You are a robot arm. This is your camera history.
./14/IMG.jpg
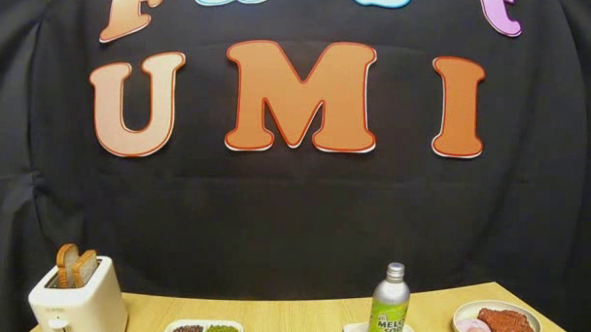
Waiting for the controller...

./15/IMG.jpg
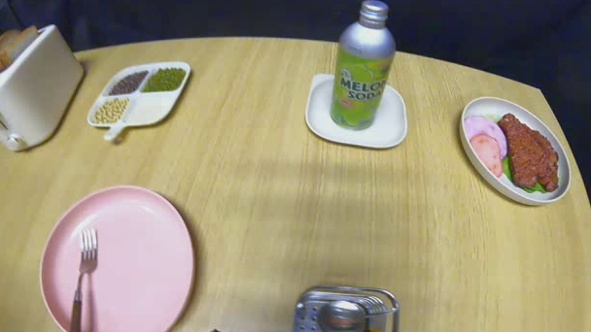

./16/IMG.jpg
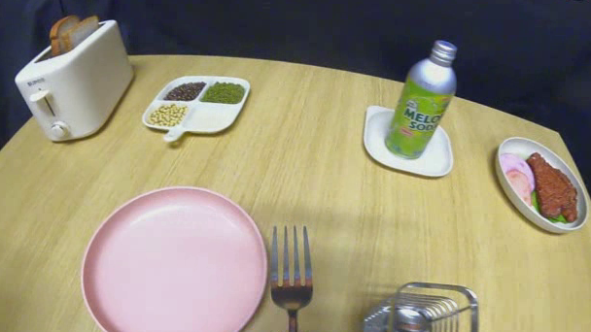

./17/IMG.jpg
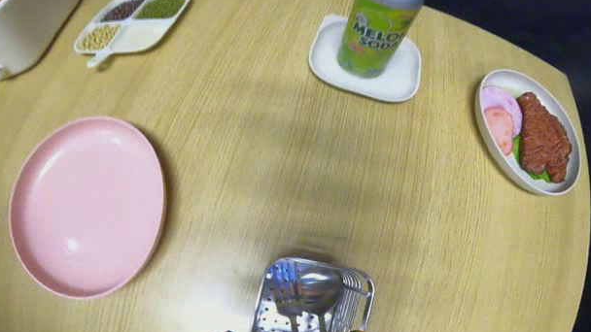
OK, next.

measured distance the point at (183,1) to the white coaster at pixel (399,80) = 32.0cm
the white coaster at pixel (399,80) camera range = 35.8cm
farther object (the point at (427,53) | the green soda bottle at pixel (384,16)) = The point at (427,53)
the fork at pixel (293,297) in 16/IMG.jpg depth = 14.5cm
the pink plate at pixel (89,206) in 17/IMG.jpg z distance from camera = 28.0cm
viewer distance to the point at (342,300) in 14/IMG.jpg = 64.2cm
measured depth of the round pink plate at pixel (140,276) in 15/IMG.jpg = 28.9cm
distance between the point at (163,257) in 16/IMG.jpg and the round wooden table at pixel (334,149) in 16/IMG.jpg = 27.3cm
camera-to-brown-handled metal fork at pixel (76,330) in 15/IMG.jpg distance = 21.5cm
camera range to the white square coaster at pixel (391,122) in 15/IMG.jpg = 41.7cm
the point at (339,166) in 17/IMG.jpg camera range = 31.8cm
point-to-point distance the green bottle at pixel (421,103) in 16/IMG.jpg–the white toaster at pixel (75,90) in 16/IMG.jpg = 46.6cm
